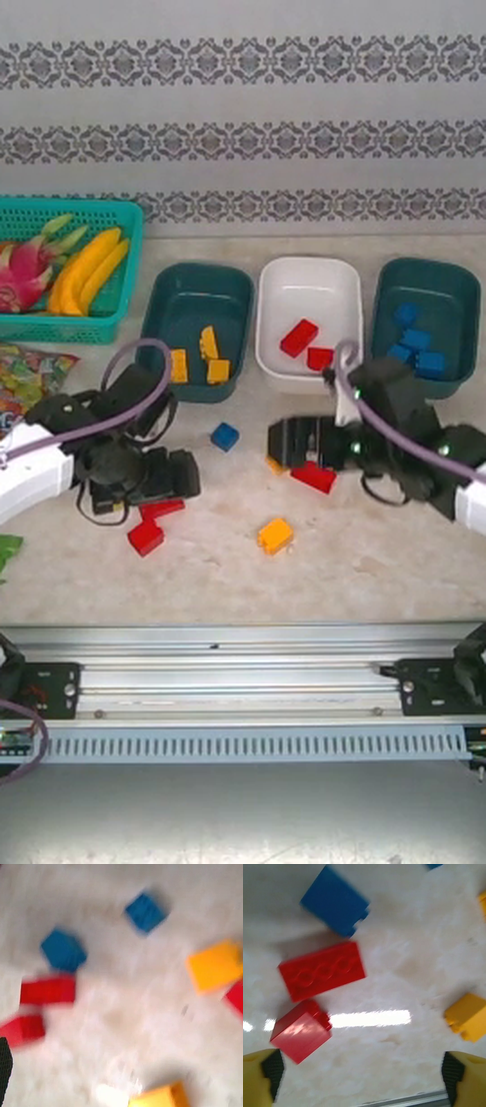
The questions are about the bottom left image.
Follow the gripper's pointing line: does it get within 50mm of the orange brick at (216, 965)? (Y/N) N
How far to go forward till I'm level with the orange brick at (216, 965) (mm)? Something like 121mm.
